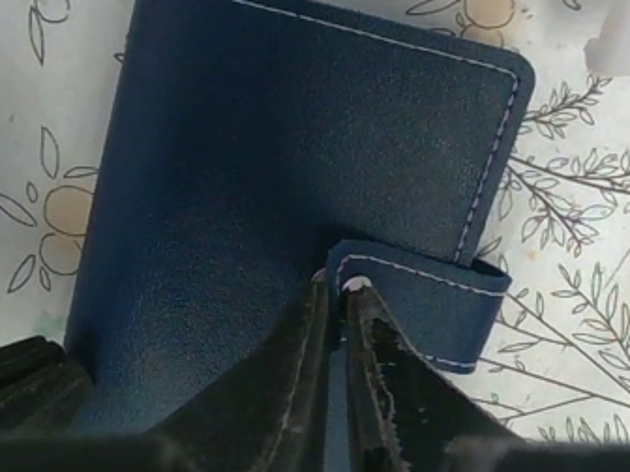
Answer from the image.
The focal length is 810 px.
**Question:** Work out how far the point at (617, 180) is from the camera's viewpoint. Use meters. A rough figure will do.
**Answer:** Its depth is about 0.17 m.

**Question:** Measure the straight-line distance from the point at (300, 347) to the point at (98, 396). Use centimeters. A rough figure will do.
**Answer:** 7 cm

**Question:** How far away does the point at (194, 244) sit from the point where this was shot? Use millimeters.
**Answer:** Close to 156 mm.

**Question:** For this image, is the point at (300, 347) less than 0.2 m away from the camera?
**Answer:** yes

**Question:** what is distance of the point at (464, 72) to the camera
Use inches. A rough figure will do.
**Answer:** Estimated at 6 in.

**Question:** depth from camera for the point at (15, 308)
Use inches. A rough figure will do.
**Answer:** That's 7 in.

